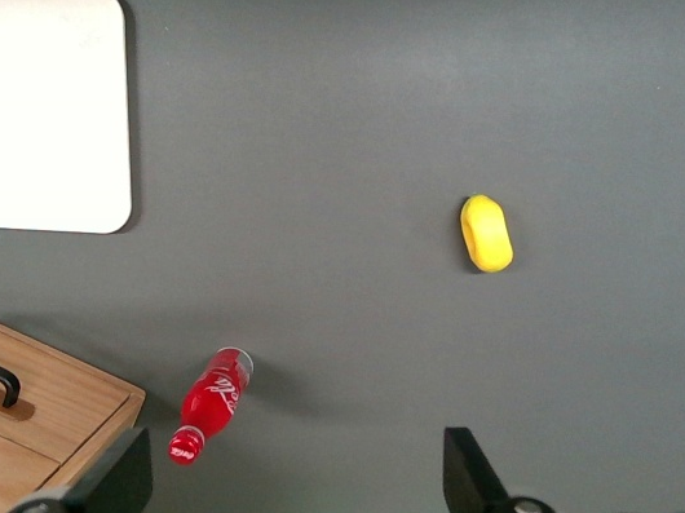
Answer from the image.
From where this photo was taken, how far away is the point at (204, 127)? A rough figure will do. 55 cm
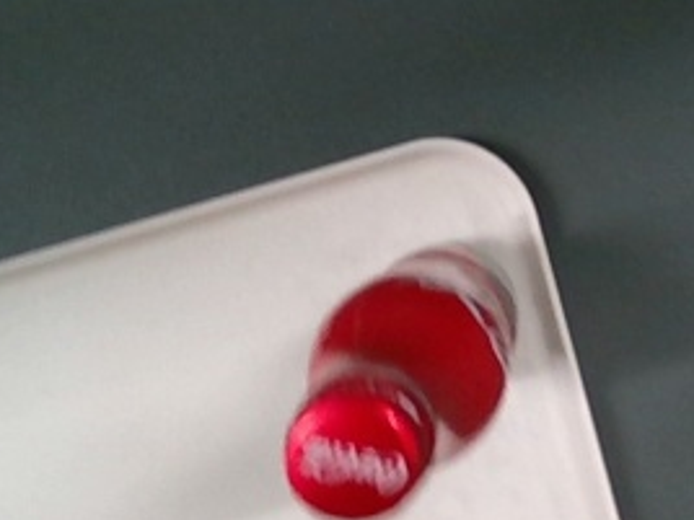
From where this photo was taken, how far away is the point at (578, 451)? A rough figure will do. 36 cm
